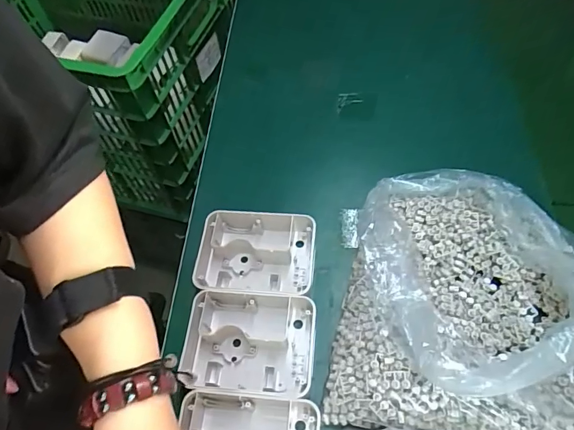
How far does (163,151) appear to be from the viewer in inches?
28.77

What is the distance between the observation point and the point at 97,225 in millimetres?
279

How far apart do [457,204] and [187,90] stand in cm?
50.7

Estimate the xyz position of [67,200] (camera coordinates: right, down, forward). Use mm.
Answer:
(-136, -9, 266)

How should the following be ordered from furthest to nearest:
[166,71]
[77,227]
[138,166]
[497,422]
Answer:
[138,166]
[166,71]
[497,422]
[77,227]

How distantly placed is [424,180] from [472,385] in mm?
234

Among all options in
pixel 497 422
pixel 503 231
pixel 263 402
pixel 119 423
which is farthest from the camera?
pixel 503 231

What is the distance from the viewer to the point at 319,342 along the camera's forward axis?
44.6 cm

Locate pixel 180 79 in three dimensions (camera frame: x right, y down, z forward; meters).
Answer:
(-0.180, -0.230, 0.730)

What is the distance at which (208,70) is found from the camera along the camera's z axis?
811mm

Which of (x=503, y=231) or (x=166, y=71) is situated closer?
(x=503, y=231)

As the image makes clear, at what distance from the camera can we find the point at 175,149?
0.756 meters

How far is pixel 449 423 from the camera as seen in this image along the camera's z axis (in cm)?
36.1

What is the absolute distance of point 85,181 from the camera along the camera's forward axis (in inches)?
11.00

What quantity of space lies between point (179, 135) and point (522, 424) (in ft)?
2.153

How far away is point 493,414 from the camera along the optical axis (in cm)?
34.8

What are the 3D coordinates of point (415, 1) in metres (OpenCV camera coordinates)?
(0.311, -0.517, 1.040)

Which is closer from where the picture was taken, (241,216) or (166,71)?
(241,216)

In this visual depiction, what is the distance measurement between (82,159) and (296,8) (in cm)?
74.3

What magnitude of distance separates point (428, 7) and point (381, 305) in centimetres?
92.9

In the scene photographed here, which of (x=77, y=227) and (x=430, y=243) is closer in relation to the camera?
(x=77, y=227)

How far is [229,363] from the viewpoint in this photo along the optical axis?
1.450 feet

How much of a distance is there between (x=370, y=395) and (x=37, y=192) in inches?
12.28
